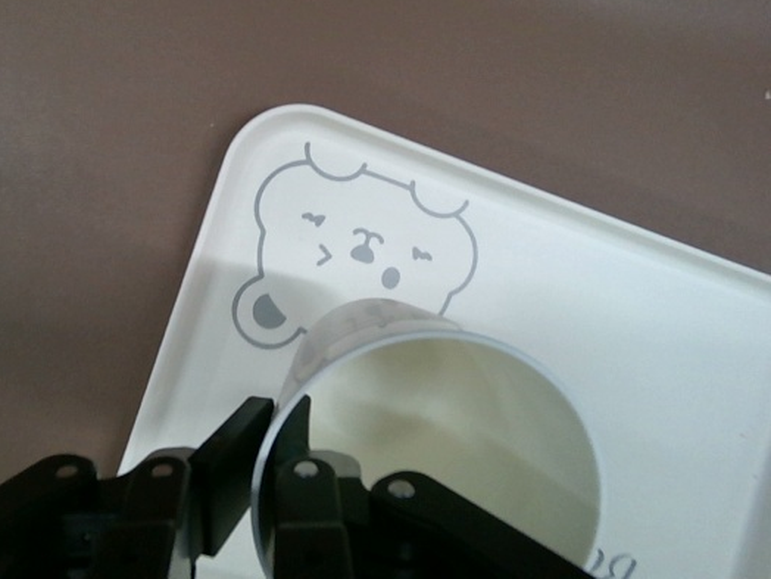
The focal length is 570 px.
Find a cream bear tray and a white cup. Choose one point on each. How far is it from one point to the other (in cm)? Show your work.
Cream bear tray: pixel (334, 211), depth ≈ 25.0 cm
White cup: pixel (412, 394), depth ≈ 21.3 cm
Gap in the image plane ≈ 7.5 cm
Depth gap = 25.0 - 21.3 = 3.7 cm
Total distance = √(gap in the image plane² + depth gap²) = √(7.5² + 3.7²) = 8.4 cm
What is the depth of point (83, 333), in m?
0.24
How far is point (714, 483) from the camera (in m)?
0.28
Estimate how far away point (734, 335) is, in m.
0.28
